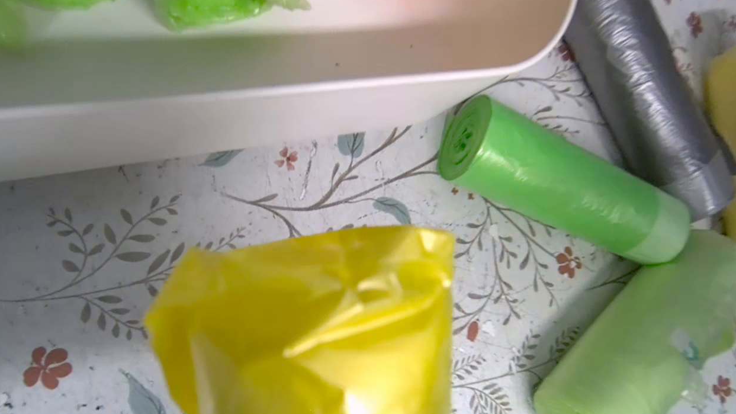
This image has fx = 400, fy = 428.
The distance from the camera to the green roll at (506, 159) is 0.190 metres.
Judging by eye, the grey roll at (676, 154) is 0.229 metres from the camera.
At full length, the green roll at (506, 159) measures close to 0.149 metres.
